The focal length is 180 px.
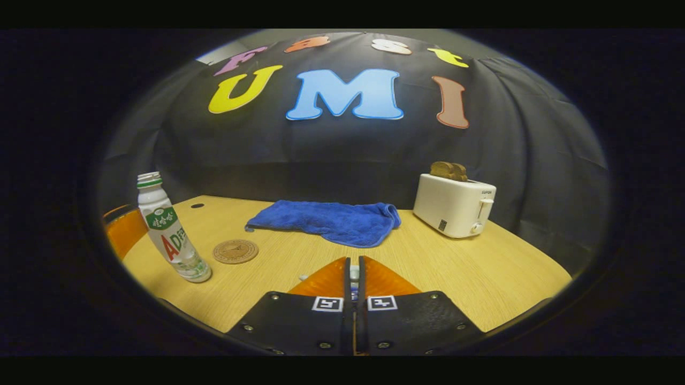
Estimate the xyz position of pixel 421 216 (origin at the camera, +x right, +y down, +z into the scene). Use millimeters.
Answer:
(253, 24, 495)

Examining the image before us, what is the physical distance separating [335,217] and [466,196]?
1.094 feet

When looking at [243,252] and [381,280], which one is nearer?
[381,280]

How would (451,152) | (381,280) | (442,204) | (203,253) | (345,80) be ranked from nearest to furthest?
(381,280), (203,253), (442,204), (345,80), (451,152)

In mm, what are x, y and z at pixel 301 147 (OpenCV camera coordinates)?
(-124, -233, 545)

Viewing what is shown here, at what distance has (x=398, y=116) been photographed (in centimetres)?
46.6

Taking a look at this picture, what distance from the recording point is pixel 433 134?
0.476 m

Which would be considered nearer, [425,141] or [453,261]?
[453,261]

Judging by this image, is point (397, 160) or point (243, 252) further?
point (397, 160)

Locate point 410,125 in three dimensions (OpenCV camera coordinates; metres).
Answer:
(0.230, -0.304, 0.473)

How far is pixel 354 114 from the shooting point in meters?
0.481

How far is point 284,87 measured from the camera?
0.465 m

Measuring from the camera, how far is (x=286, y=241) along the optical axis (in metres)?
0.357

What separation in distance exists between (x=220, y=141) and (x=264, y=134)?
0.228 m

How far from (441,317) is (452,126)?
2.140ft

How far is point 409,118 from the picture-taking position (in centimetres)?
46.5

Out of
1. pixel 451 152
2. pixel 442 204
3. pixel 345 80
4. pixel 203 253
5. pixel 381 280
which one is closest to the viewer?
pixel 381 280

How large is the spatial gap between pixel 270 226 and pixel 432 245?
0.377 meters

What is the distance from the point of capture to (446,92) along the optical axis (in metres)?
0.406

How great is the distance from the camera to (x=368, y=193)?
585 mm

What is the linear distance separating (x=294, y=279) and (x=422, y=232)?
12.91 inches

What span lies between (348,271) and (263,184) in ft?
1.972

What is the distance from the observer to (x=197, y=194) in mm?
668
